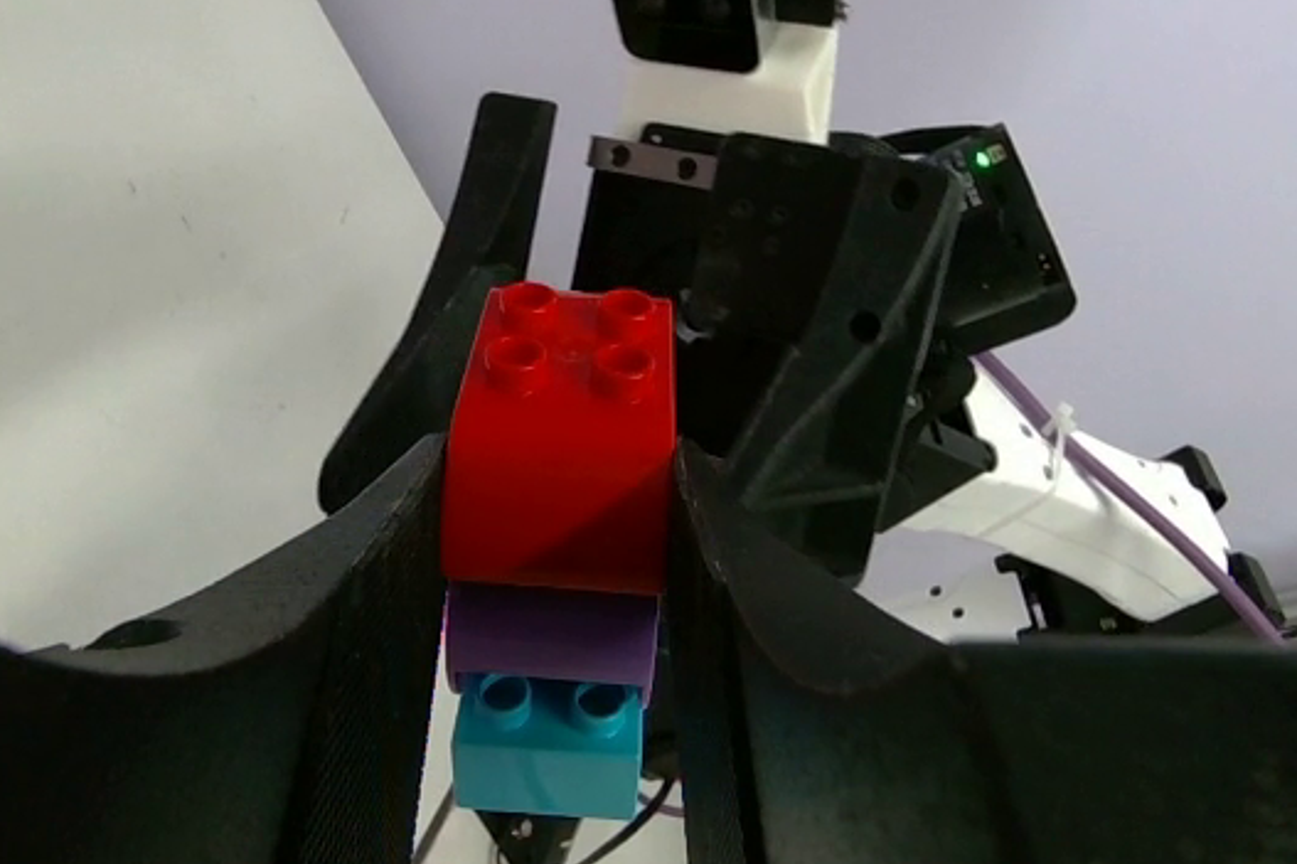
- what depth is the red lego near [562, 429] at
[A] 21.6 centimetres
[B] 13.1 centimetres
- B
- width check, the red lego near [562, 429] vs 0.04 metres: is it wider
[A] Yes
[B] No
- B
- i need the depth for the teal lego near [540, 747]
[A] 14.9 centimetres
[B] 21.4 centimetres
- A
